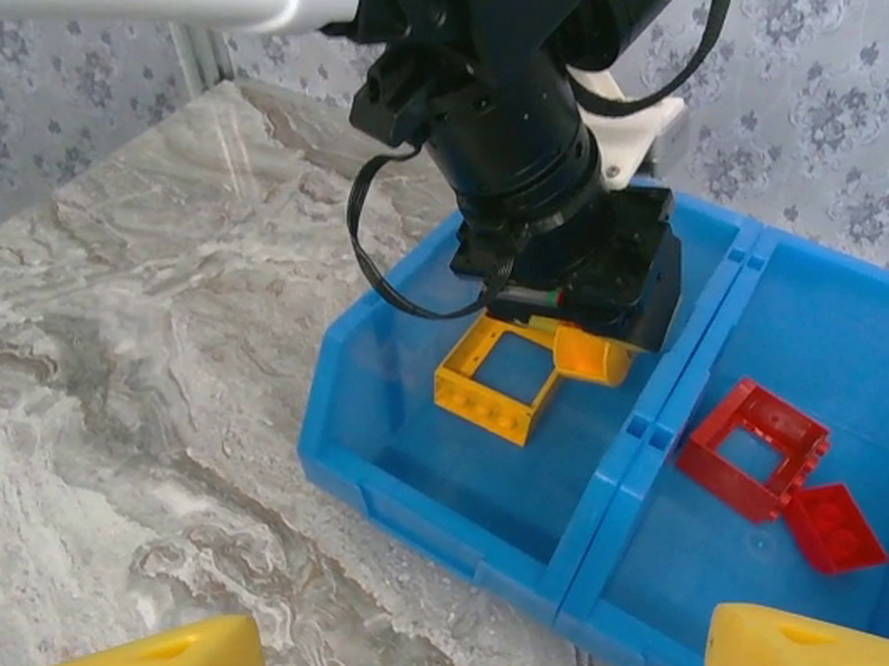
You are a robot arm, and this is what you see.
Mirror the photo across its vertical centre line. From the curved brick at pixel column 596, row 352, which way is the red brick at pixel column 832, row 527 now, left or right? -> left
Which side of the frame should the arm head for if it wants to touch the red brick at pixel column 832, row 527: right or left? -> right
